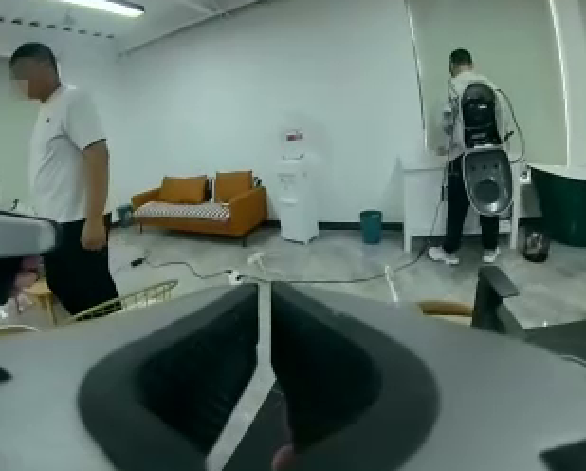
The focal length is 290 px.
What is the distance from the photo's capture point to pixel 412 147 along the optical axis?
2.62 metres

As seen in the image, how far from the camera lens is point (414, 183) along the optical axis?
229.0 cm

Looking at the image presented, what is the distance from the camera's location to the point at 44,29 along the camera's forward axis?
2103mm

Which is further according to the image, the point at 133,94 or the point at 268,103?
the point at 133,94

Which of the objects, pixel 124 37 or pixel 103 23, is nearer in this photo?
pixel 103 23

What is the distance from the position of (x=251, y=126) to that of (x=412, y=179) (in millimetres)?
1825

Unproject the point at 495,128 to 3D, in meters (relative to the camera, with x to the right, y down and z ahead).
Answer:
(1.372, -0.621, 1.621)

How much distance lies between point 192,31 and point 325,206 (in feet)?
8.86

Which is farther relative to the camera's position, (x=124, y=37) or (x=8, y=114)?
(x=124, y=37)

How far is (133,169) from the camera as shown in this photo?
3.90 m

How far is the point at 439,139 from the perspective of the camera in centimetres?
253.4

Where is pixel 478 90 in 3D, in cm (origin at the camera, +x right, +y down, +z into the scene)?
(125.4, -86.3, 155.2)

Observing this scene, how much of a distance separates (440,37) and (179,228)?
11.386 ft

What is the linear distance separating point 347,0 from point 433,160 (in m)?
1.78

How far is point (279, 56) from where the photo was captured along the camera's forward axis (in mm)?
2618

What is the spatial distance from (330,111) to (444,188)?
1332 millimetres

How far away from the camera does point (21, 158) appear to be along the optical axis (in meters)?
2.51

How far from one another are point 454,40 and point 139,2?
336.1 centimetres

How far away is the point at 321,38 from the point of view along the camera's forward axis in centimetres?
243.0

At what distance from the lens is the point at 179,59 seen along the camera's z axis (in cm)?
298.1

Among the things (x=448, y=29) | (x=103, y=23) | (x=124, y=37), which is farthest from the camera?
(x=124, y=37)

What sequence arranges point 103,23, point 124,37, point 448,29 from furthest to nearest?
point 124,37 > point 103,23 > point 448,29

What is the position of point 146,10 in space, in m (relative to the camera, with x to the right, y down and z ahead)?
(-1.699, -2.509, 2.349)
